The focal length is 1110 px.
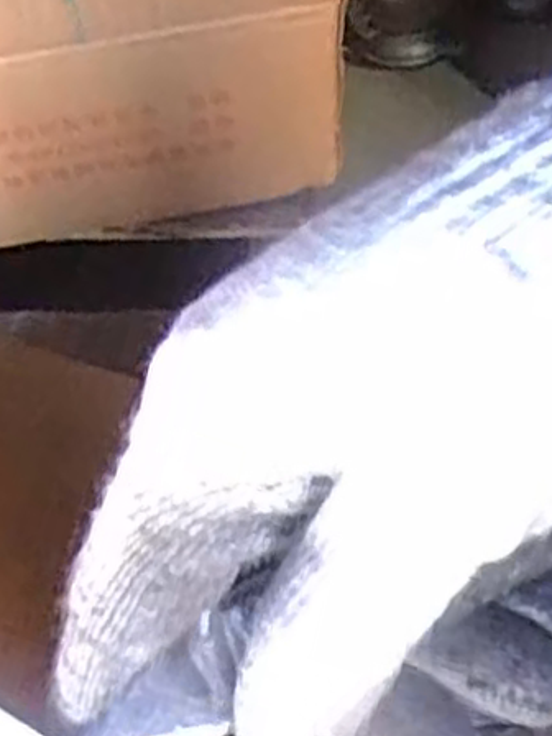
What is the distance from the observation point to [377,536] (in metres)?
0.17

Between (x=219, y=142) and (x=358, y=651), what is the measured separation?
56.3cm

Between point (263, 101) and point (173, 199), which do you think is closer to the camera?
point (263, 101)

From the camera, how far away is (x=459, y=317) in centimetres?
16.5

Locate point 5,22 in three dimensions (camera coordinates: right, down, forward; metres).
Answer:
(-0.143, -0.183, 0.581)

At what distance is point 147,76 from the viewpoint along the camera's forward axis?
0.64 metres

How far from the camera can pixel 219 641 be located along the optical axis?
19.4 cm

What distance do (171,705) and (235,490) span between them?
0.04m

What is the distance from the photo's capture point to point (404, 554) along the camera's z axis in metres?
0.17

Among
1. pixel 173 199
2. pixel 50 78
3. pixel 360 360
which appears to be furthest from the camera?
pixel 173 199

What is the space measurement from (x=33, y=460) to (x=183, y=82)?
0.35m

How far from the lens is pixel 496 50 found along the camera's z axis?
110.9 cm

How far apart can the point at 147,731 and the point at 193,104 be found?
1.730ft

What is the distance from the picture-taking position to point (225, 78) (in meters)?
0.66

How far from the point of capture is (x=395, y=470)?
0.558 ft

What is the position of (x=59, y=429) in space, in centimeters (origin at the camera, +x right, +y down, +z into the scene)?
(-7.2, 2.0, 37.0)

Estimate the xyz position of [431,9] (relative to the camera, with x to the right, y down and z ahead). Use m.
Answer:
(0.151, -0.350, 1.069)

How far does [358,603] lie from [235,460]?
2.9cm

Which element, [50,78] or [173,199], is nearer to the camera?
[50,78]

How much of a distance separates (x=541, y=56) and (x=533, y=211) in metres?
1.05

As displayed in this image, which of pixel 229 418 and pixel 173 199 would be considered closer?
pixel 229 418

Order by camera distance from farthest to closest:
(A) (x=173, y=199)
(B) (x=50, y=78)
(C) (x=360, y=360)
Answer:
(A) (x=173, y=199), (B) (x=50, y=78), (C) (x=360, y=360)

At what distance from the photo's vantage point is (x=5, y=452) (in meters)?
0.35
